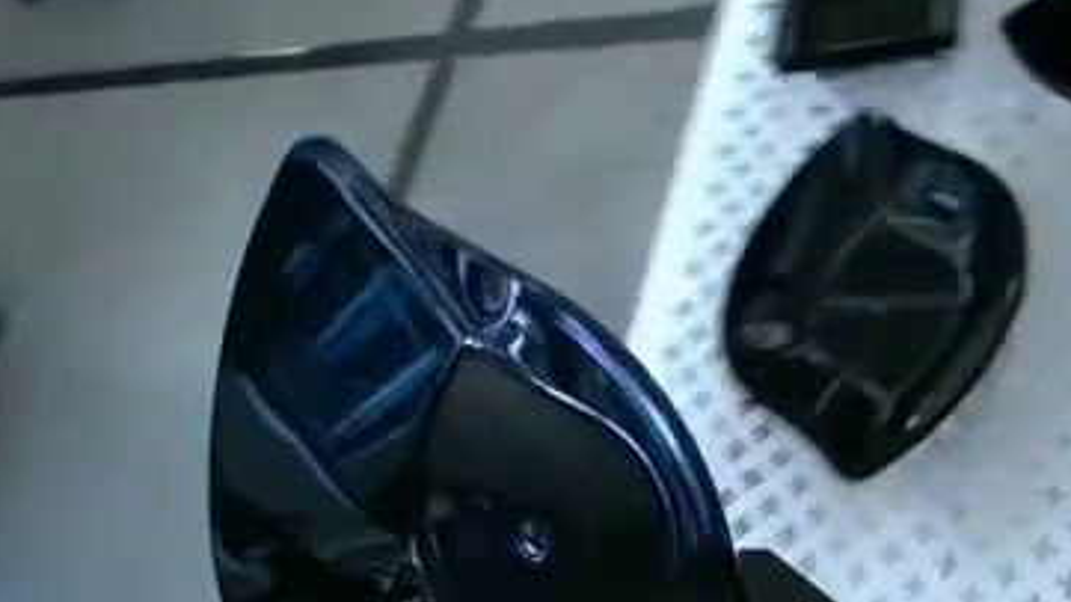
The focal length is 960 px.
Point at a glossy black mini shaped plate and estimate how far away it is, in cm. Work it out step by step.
Location: (876, 292)
Endpoints: (773, 410), (980, 167)
Apparent size = sqrt((980 - 773)^2 + (410 - 167)^2) = 319 px
True size ≈ 9.2 cm
Distance from the camera = focal length * true size / apparent size = 960 * 9.2 / 319 = 27.7 cm
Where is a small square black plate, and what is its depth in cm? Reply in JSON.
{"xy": [870, 13], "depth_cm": 33.1}
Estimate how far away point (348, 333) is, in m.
0.129
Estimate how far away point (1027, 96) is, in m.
0.308
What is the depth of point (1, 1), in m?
3.411
